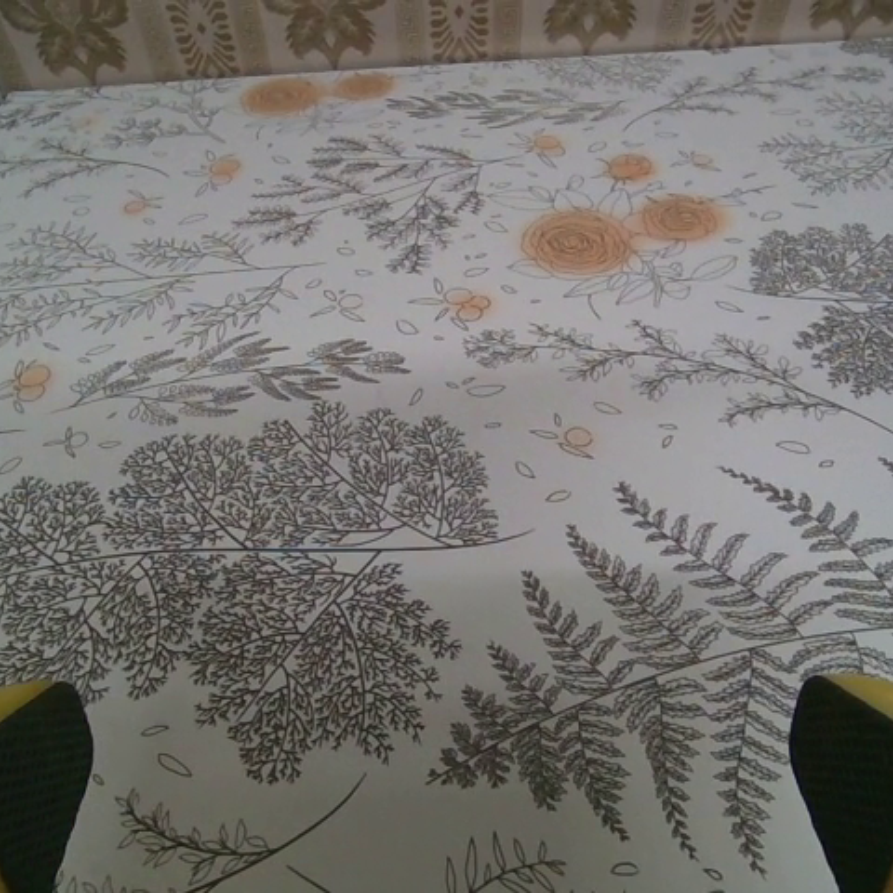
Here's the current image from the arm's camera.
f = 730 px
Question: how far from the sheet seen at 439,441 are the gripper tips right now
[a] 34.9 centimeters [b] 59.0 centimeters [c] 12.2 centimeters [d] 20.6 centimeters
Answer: [c] 12.2 centimeters

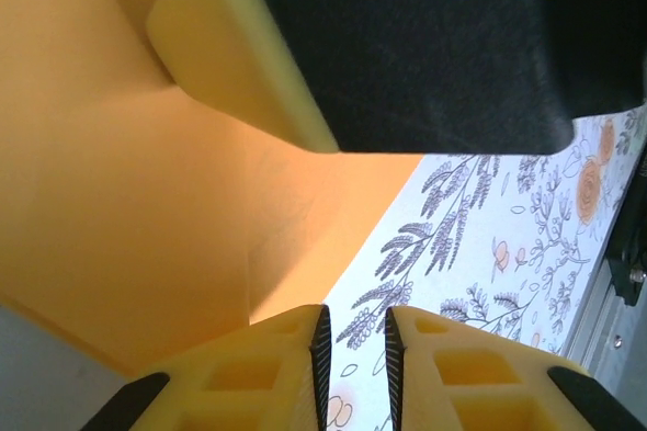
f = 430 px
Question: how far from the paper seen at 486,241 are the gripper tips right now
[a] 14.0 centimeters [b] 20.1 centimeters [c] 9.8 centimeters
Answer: [c] 9.8 centimeters

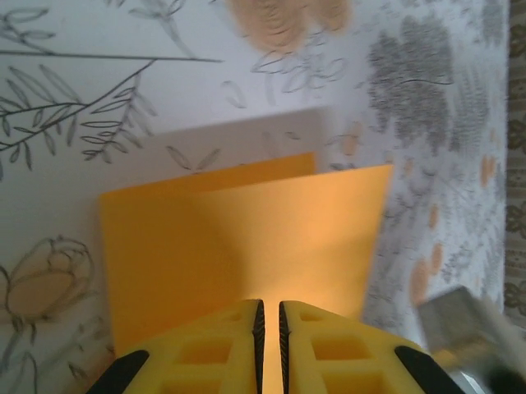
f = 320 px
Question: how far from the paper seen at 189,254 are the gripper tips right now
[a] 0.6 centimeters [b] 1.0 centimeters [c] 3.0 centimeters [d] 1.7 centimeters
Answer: [c] 3.0 centimeters

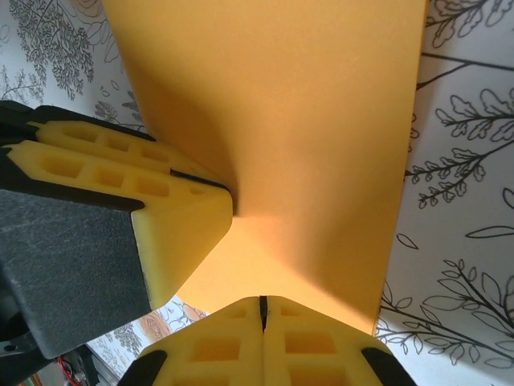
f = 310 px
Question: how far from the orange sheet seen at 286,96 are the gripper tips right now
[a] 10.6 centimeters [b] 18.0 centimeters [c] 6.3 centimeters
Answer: [c] 6.3 centimeters

